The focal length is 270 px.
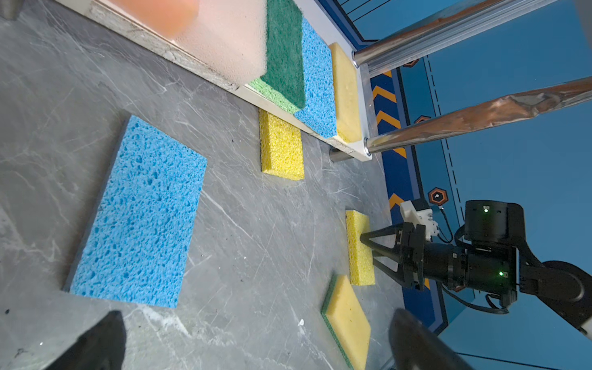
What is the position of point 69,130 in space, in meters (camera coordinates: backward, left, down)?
(-0.165, 0.155, -0.034)

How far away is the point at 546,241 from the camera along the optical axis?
673 mm

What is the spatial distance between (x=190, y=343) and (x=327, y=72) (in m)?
0.313

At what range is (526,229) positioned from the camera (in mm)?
691

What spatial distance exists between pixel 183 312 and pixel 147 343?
1.31 inches

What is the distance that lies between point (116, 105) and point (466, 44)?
0.897 metres

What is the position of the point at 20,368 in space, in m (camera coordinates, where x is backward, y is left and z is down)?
(-0.132, 0.149, 0.094)

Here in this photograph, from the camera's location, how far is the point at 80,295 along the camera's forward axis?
15.0cm

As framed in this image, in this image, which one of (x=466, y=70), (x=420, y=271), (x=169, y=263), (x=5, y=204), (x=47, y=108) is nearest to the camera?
(x=5, y=204)

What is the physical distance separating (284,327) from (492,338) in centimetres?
61.0

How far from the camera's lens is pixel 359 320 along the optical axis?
448mm

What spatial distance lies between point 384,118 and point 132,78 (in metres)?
0.793

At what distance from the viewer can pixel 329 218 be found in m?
0.468

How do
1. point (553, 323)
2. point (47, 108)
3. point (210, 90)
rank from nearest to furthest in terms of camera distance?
point (47, 108)
point (210, 90)
point (553, 323)

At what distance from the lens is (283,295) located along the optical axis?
1.089ft

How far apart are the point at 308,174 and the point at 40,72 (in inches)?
13.35

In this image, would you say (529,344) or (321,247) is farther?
(529,344)

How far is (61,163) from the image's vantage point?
0.159 meters

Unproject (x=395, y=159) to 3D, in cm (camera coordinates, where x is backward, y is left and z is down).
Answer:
(-83.4, -28.1, -7.1)

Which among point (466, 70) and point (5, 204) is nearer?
point (5, 204)

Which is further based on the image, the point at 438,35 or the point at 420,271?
the point at 438,35

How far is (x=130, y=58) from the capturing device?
0.684 feet

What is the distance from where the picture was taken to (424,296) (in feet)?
2.483
